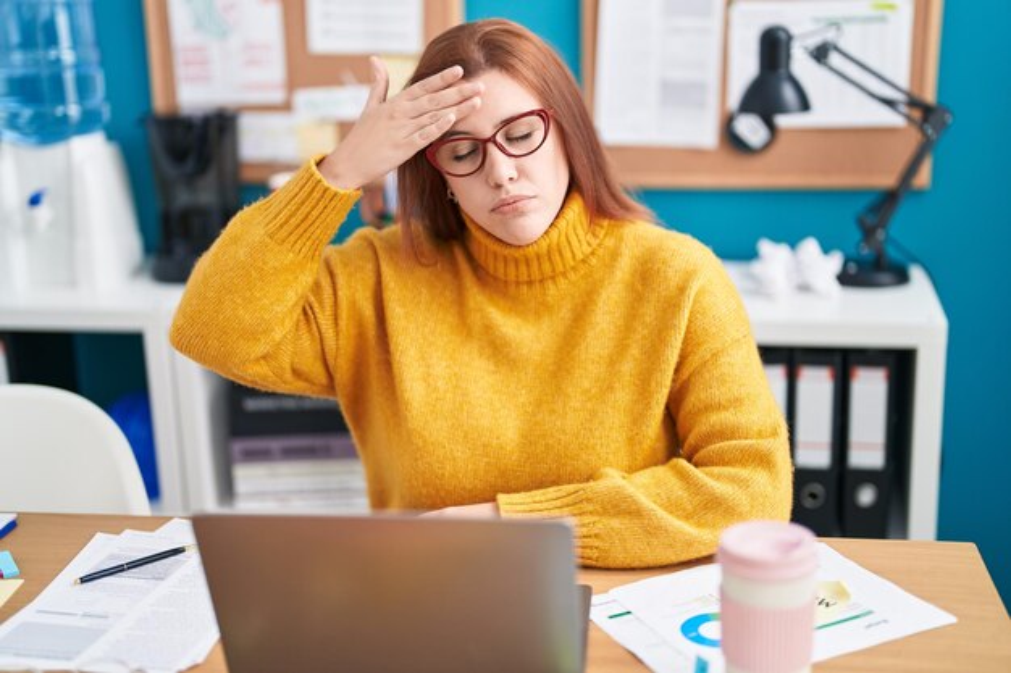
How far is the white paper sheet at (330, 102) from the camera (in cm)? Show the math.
Endpoints: (291, 102), (365, 102)
Actual size ~ 16.9 cm
Size in pixels = 365 - 291 = 74 px
Focal length ~ 1190 px
Depth = focal length * actual size / size in pixels = 1190 * 16.9 / 74 = 271.8 cm
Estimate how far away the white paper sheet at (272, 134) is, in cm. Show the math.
Endpoints: (238, 139), (297, 139)
Actual size ~ 13.7 cm
Size in pixels = 297 - 238 = 59 px
Depth = focal length * actual size / size in pixels = 1190 * 13.7 / 59 = 276.3 cm
